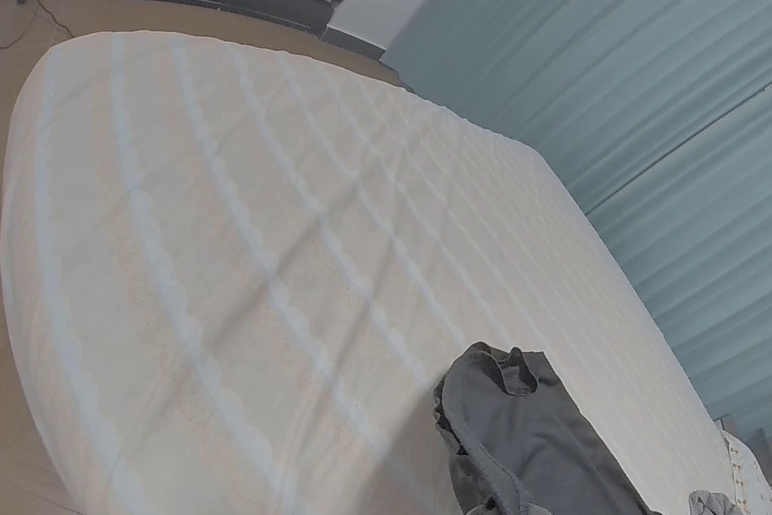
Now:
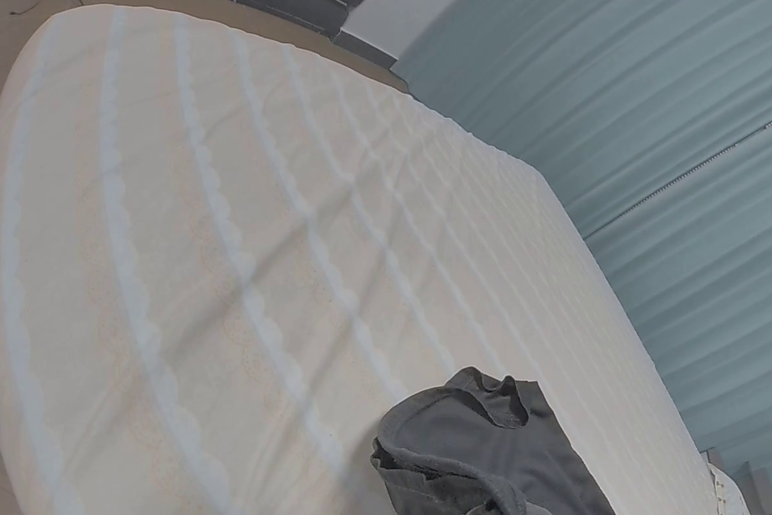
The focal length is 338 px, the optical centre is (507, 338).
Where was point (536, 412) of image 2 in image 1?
[544, 380]
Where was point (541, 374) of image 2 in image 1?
[547, 345]
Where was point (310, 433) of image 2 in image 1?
[339, 404]
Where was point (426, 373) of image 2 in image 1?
[439, 348]
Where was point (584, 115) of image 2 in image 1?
[578, 91]
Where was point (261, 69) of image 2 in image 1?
[260, 79]
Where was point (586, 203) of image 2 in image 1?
[587, 180]
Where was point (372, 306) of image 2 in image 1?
[386, 290]
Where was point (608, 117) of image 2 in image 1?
[602, 91]
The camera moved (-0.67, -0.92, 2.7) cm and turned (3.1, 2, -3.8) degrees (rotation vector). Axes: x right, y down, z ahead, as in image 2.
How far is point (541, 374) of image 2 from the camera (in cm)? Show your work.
Match in image 1: (547, 345)
Lens distortion: small
Corrected for the turn = (547, 345) rotated by (-3.1, -2, 3.8) degrees = (534, 366)
Disparity in y = 366 - 374 = -8 px, too small to triangulate
Estimated depth ≈ 47.3 cm
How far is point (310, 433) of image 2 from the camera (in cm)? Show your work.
Match in image 1: (339, 404)
Lens distortion: too large to triangulate
Estimated depth ≈ 19.2 cm
